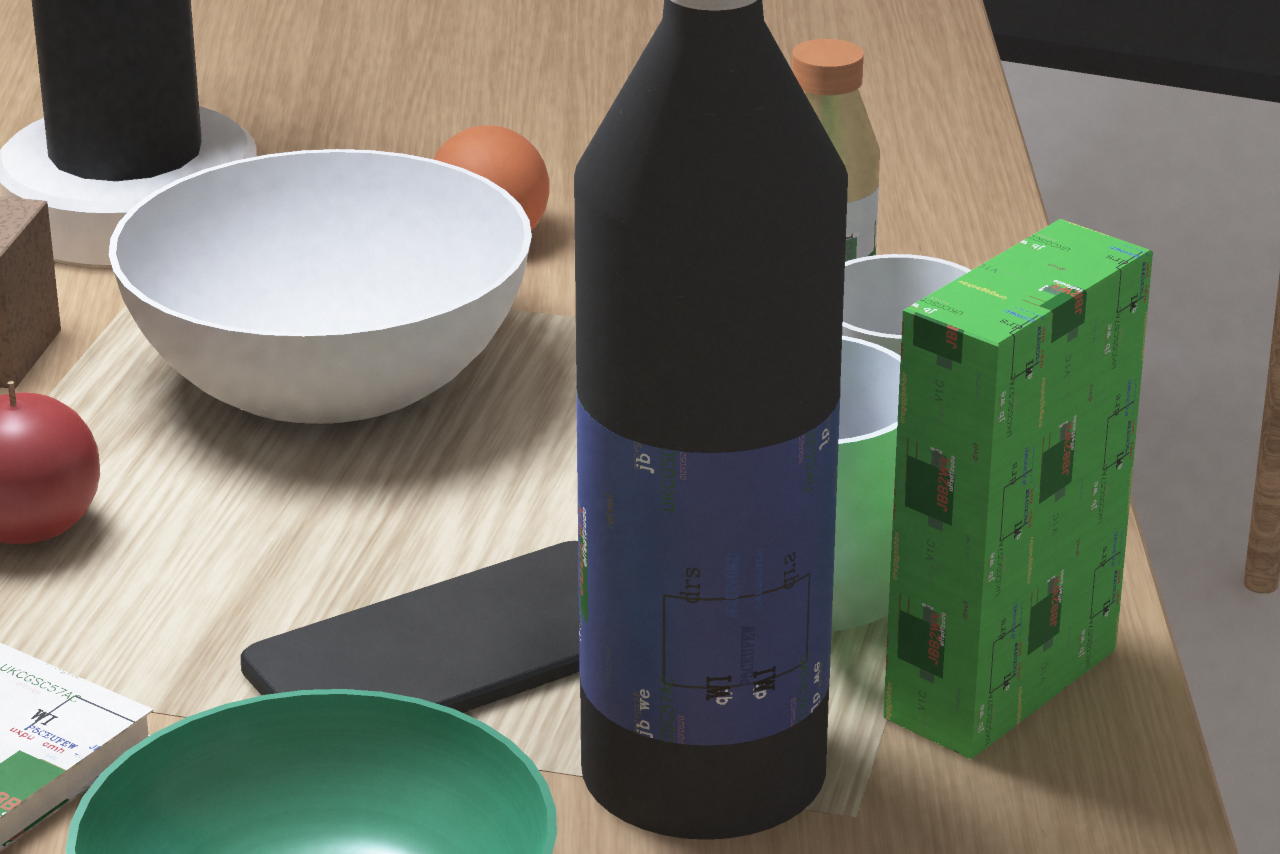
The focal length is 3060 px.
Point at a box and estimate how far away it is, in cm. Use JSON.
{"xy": [1013, 482], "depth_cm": 105.4}
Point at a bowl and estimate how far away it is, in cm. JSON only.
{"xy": [322, 276], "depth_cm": 139.0}
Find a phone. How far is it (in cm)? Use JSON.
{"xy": [440, 638], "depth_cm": 115.3}
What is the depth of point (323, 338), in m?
1.234
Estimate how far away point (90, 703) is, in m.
1.106
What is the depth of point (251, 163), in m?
1.378
